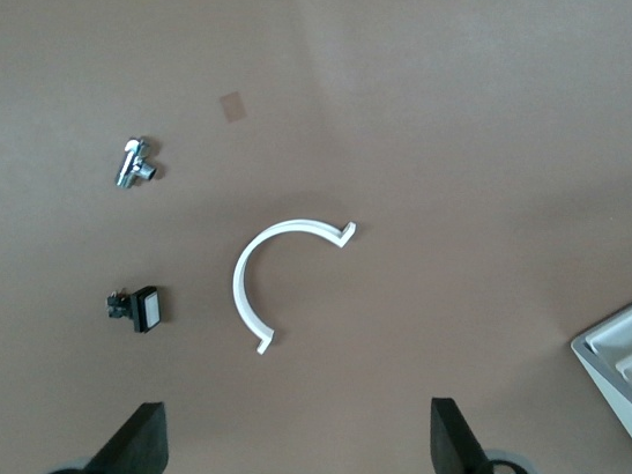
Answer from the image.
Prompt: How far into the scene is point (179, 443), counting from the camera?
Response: about 624 millimeters

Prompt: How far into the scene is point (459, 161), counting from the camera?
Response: about 505 millimeters

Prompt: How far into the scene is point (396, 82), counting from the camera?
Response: about 487 millimeters

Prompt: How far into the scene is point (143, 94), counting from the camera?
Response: about 508 millimeters

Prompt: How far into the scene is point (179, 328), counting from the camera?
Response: about 580 millimeters

